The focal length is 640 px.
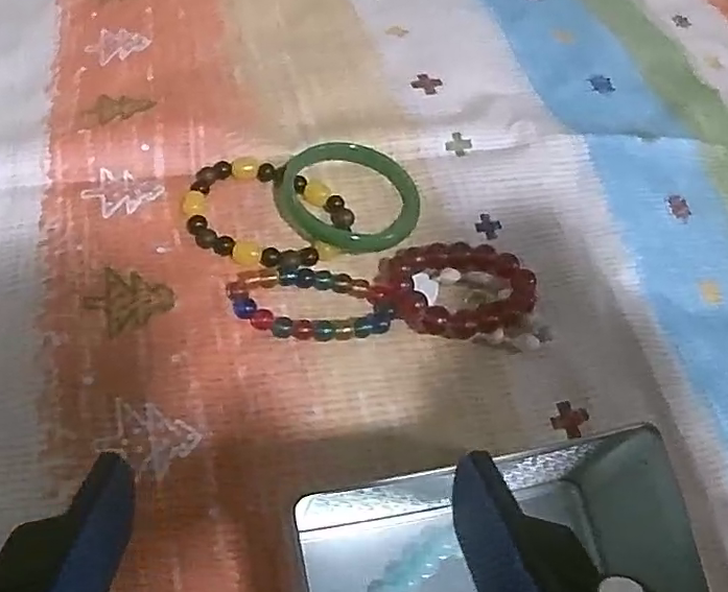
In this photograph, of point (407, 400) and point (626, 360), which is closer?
point (407, 400)

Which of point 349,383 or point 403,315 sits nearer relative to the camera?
point 349,383

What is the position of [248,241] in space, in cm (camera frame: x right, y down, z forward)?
(-5.6, -2.6, 30.7)

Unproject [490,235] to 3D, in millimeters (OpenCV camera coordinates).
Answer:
(68, -32, 340)

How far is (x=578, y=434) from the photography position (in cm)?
28.7

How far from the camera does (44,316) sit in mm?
260

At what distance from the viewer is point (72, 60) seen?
1.157ft

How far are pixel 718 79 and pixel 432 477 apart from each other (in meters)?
0.492

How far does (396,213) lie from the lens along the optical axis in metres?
0.335

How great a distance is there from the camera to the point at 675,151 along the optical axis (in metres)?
0.411

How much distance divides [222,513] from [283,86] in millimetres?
252

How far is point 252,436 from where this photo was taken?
254 mm

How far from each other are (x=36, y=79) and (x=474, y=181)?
0.881 ft

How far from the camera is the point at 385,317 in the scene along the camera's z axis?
0.300 m

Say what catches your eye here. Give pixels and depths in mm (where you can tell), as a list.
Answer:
- multicoloured bead bracelet [308, 309]
- green bangle [352, 199]
- yellow-and-dark bead bracelet [225, 220]
- open silver tin [648, 518]: 222 mm
- dark red bead bracelet [460, 293]

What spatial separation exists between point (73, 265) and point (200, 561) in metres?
0.148

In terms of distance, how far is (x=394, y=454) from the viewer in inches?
10.45

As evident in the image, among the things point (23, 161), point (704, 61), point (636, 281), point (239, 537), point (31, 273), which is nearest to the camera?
point (239, 537)
